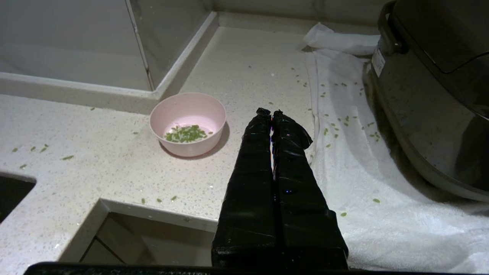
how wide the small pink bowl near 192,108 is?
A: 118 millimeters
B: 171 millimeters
A

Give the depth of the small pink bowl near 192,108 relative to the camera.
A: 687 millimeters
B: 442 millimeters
B

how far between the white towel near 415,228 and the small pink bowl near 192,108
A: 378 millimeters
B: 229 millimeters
A

